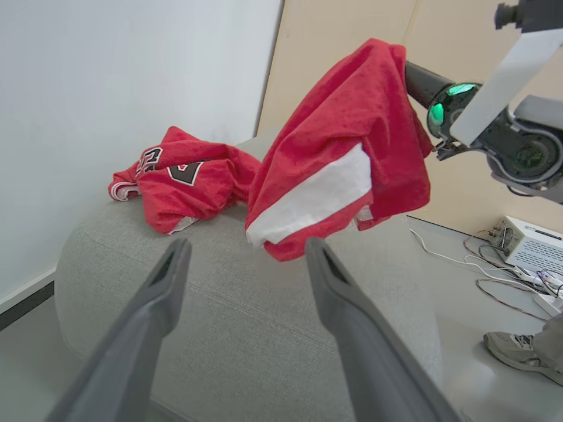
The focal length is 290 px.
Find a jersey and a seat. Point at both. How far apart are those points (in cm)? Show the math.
Jersey: pixel (181, 187), depth ≈ 39.9 cm
Seat: pixel (216, 334), depth ≈ 34.0 cm
Difference in the image plane ≈ 19.0 cm
Depth difference = 39.9 − 34.0 = 5.9 cm
Straight-line distance = √(difference in the image plane² + depth difference²) = √(19.0² + 5.9²) = 19.9 cm
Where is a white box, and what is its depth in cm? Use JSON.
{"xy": [539, 249], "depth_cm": 118.7}
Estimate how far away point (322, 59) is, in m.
1.34
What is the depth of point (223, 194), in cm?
41.3
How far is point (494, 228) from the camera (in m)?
1.43
